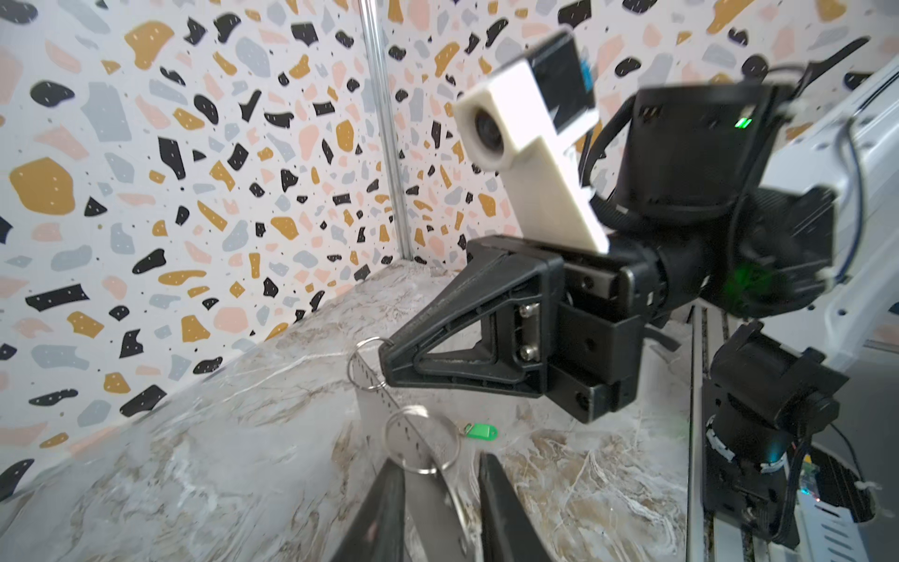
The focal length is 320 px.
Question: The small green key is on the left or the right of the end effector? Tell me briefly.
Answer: Right, that's it.

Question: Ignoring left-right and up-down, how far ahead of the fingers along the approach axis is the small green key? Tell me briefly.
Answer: Close to 9.4 in.

